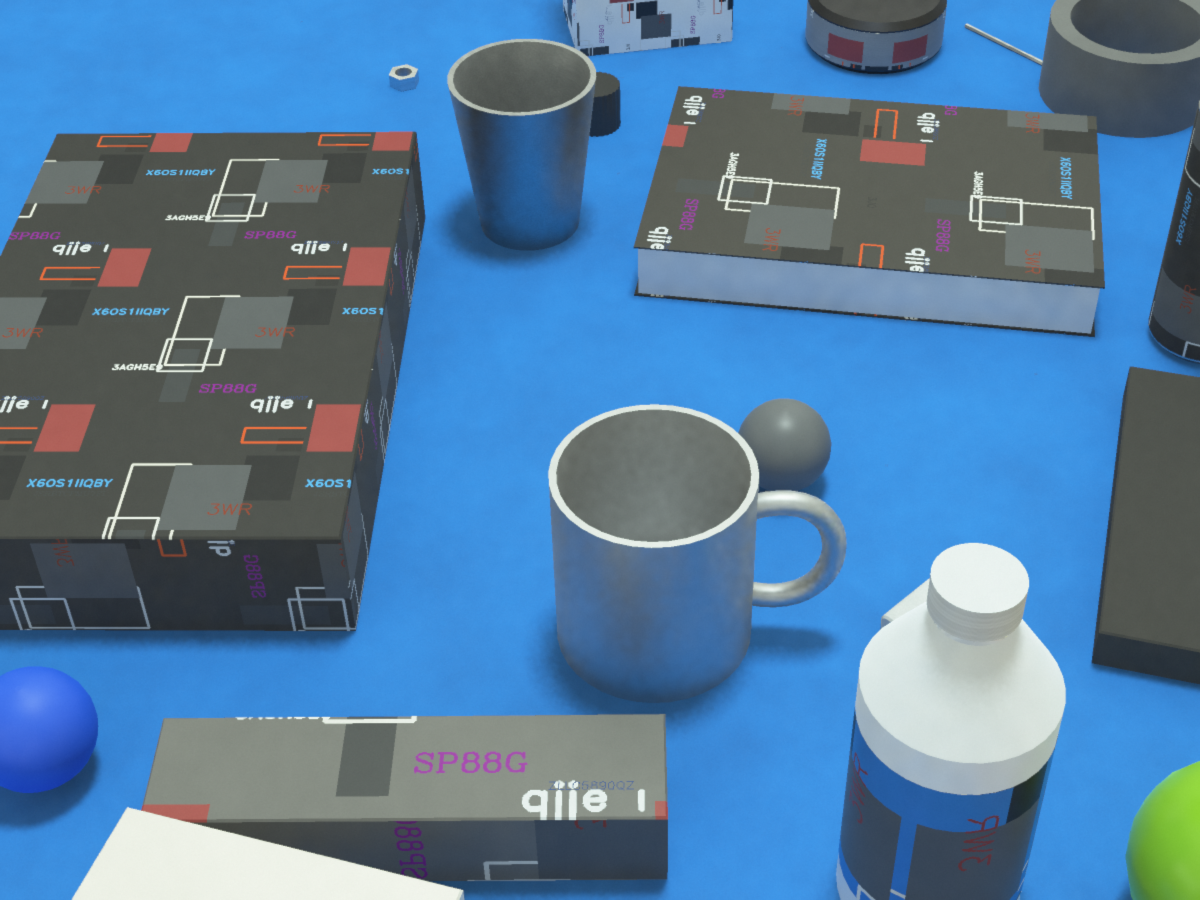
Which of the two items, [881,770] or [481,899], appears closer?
[881,770]

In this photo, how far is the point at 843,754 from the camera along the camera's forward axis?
27.81 inches

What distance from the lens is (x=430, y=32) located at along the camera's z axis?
114.2cm

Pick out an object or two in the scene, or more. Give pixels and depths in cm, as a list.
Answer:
- ball (787, 443): 78.9 cm
- nut (404, 78): 108.4 cm

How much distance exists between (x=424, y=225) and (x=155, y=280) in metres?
0.18

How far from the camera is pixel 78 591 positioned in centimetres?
74.7

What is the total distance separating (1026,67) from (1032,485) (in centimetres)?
37.8

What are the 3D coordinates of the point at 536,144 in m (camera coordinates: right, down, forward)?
(-0.032, -0.155, 0.909)

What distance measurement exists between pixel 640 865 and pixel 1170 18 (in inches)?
26.08

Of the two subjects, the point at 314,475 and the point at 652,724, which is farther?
the point at 314,475

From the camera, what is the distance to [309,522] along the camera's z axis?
0.73m

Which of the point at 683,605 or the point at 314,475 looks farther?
the point at 314,475

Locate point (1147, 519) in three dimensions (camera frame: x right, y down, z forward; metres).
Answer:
(0.236, 0.030, 0.772)

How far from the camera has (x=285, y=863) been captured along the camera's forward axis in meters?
0.61

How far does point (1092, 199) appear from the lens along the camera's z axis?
0.93 meters

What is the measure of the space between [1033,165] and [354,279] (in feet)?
1.22

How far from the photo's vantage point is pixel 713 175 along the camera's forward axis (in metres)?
0.96

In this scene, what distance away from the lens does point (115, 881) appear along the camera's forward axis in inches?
23.88
